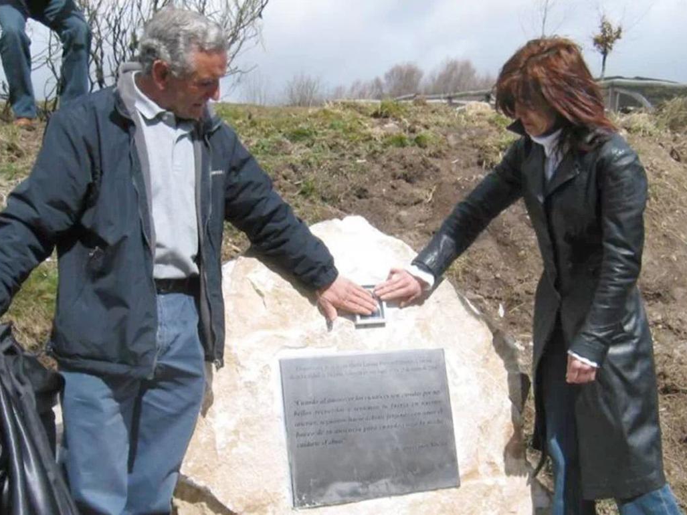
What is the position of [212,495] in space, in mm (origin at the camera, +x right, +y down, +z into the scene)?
(-486, 881, 3451)

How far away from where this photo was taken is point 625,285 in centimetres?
307

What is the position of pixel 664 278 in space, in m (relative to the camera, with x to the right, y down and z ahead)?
(2.02, 0.13, 5.91)

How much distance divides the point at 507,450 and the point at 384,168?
3.04 metres

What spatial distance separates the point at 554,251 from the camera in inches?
130

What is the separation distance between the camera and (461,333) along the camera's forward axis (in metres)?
3.90

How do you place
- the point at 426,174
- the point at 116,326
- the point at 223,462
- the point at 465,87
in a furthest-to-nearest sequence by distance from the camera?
1. the point at 465,87
2. the point at 426,174
3. the point at 223,462
4. the point at 116,326

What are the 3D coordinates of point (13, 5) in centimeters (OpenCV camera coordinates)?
(-231, -177, 651)

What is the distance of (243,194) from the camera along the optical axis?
330 cm

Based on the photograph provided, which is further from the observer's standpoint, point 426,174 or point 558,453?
point 426,174

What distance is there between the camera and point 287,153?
680 cm

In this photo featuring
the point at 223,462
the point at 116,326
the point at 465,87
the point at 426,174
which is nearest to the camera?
the point at 116,326

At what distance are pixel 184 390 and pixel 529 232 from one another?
3461mm

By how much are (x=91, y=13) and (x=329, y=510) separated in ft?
21.6

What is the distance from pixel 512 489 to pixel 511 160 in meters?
1.33

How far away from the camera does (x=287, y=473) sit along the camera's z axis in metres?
3.52

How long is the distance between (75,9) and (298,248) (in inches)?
159

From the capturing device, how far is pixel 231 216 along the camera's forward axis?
3.38m

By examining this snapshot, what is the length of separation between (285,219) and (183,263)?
0.53m

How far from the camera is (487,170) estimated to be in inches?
257

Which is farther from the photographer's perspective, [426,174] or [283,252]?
[426,174]

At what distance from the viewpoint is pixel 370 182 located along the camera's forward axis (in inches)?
251
